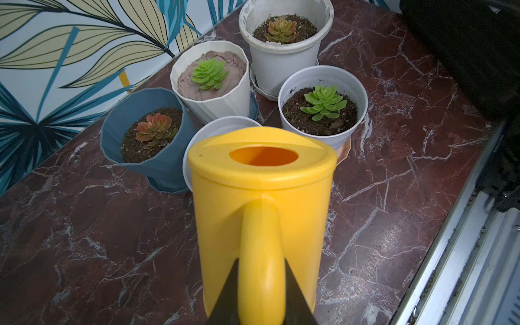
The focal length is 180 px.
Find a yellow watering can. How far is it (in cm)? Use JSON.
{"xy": [262, 172], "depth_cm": 8.2}
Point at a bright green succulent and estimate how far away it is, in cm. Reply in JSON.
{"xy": [208, 75], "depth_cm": 31.4}
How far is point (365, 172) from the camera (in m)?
0.35
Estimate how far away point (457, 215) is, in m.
0.31
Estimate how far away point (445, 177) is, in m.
0.33
